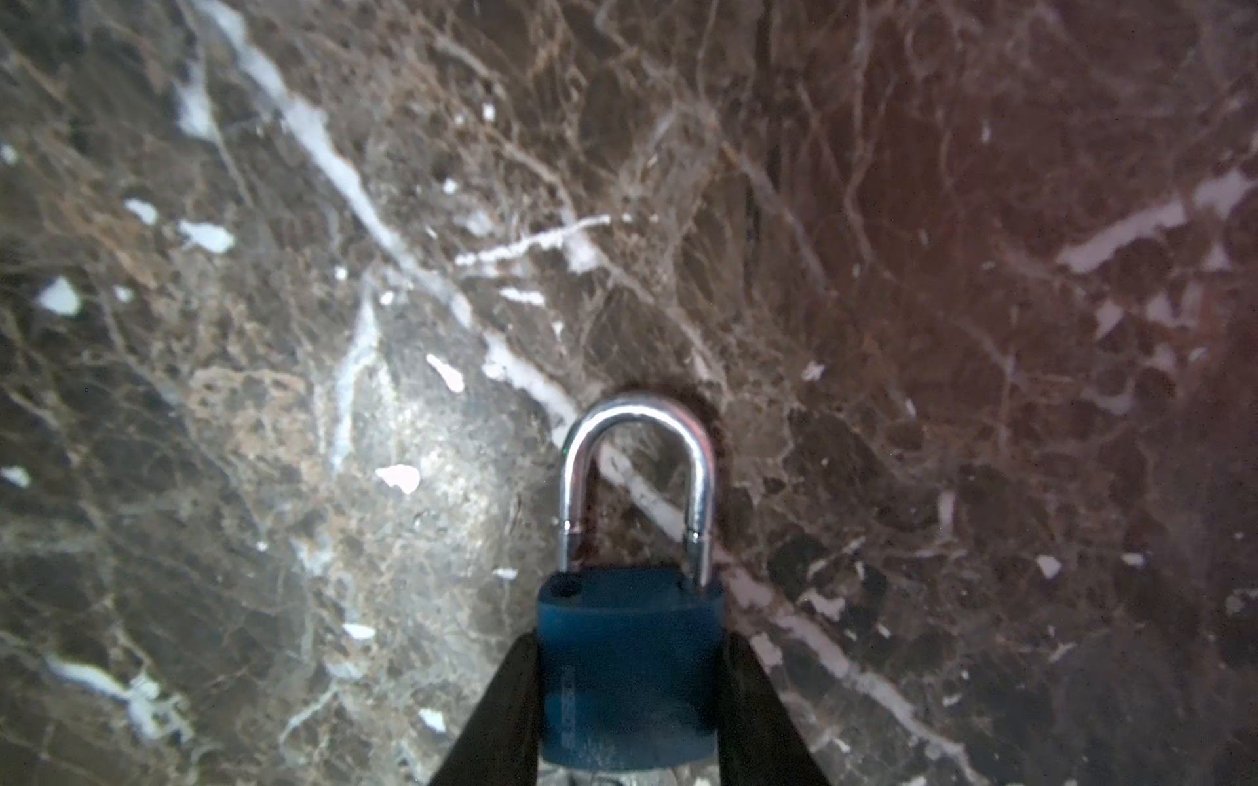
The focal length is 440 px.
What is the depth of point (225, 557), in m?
0.09
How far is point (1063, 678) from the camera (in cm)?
10.6
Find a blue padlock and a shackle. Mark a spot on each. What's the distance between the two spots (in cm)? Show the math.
Blue padlock: pixel (631, 626), depth ≈ 8.2 cm
Shackle: pixel (626, 407), depth ≈ 8.7 cm
Offset across the image ≈ 3.8 cm
Depth offset = 8.7 − 8.2 = 0.5 cm
Distance = √(offset across the image² + depth offset²) = √(3.8² + 0.5²) = 3.8 cm
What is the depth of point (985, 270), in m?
0.09
